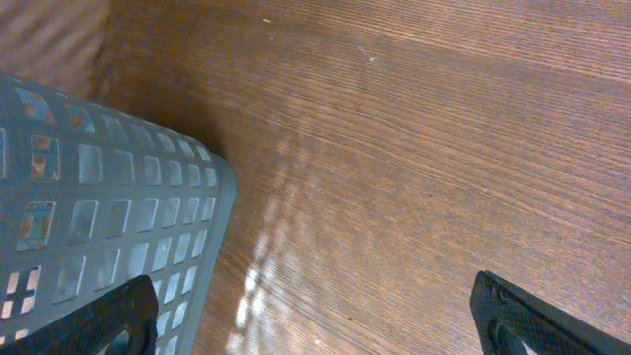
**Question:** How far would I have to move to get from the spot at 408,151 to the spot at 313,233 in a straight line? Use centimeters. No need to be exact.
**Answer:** Straight line: 12 cm.

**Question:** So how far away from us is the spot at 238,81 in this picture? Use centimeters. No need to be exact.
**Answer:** The camera is 36 cm from the spot at 238,81.

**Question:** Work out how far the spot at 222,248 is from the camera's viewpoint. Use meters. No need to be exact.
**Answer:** 0.35 m.

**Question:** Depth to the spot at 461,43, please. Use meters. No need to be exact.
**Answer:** Depth: 0.26 m.

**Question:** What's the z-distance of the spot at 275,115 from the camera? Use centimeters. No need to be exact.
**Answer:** Approximately 33 cm.

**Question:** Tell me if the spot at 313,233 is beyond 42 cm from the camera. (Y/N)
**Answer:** N

